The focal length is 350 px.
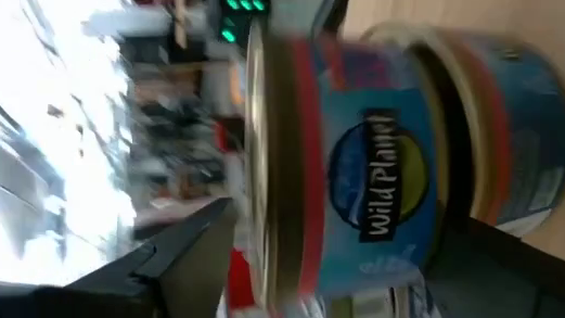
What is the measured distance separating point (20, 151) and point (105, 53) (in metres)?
1.319

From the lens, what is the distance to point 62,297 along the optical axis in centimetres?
3.8

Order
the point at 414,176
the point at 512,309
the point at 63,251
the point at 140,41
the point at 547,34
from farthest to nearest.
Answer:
the point at 63,251 → the point at 140,41 → the point at 547,34 → the point at 414,176 → the point at 512,309

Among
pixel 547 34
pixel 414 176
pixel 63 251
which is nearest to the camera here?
pixel 414 176

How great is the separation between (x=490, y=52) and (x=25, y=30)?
4.663m

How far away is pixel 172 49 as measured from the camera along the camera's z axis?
3.617 meters

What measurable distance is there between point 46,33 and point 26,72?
1.485ft

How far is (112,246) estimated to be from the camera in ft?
14.217

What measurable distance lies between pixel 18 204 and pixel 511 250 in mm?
4411

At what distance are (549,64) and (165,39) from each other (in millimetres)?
3873

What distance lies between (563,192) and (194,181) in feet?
14.109

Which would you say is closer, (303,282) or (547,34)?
(303,282)

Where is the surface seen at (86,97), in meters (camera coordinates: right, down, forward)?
(-2.167, -0.685, 3.942)

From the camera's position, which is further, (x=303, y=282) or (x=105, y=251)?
(x=105, y=251)

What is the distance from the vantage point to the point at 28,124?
3699 mm

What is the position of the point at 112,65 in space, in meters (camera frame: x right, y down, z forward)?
(-1.852, -1.018, 3.869)

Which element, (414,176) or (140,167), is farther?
(140,167)

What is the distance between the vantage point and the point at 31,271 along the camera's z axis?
11.592 feet

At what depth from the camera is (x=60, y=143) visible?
13.264ft

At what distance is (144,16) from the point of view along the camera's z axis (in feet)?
11.969

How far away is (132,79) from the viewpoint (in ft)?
12.923

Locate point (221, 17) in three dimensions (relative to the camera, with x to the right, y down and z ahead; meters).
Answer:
(-0.566, -1.321, 3.290)

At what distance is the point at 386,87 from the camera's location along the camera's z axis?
0.299 ft
